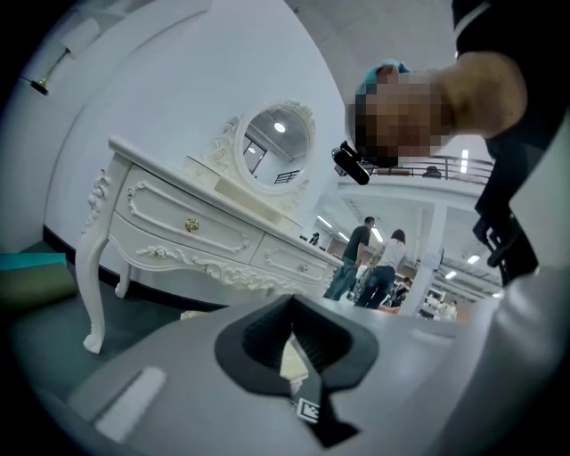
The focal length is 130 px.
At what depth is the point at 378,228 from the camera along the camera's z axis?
403.9cm

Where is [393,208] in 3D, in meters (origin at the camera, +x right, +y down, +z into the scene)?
(2.502, -0.485, 2.671)

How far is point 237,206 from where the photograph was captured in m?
0.326

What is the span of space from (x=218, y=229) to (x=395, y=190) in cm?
304.8

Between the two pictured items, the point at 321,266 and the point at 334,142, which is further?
the point at 334,142

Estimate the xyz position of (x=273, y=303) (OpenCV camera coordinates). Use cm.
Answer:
(-0.9, 5.3, 8.9)

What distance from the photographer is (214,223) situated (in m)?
0.317

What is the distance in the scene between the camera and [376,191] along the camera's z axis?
2.479 m

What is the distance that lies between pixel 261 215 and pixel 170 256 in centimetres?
48.3

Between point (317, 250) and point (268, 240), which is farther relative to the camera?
point (317, 250)

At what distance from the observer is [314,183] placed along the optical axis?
3.147 ft

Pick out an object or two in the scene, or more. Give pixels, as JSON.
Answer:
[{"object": "oval mirror", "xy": [277, 147]}]

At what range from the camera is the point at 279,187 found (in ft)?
2.633

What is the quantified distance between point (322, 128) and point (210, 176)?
90.1 centimetres

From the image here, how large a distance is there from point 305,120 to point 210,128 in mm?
623

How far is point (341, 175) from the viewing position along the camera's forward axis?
10.737 feet

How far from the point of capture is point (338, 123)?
973 millimetres

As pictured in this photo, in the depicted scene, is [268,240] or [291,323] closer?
[291,323]
